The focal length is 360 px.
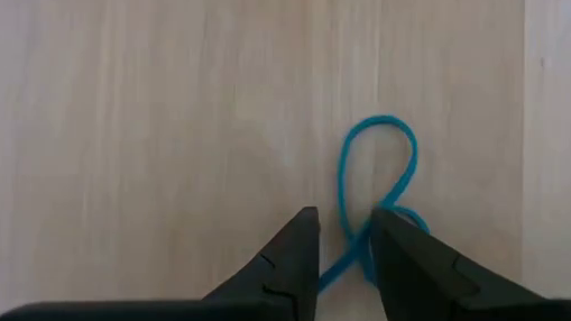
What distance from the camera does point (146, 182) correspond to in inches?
4.64

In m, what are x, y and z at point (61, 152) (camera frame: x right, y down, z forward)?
(-0.072, -0.003, 0.121)

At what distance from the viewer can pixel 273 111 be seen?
11.6 cm

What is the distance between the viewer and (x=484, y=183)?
0.358ft

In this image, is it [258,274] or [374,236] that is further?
[374,236]

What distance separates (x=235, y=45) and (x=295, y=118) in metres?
0.031

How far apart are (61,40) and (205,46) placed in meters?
0.048

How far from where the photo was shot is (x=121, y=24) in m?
0.123

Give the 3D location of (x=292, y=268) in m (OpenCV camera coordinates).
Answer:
(0.001, 0.020, 0.068)

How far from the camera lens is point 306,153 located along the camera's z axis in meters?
0.115

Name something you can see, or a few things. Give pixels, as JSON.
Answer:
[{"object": "teal rubber band", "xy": [378, 172]}]

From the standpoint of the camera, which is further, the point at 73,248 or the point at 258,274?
the point at 73,248

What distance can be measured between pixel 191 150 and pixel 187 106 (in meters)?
0.015

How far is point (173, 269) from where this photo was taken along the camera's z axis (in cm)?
11.5

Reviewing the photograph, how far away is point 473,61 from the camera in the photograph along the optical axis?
0.113 meters

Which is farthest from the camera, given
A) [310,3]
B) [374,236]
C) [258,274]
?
[310,3]

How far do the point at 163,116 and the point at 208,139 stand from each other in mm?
17

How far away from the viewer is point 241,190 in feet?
0.378
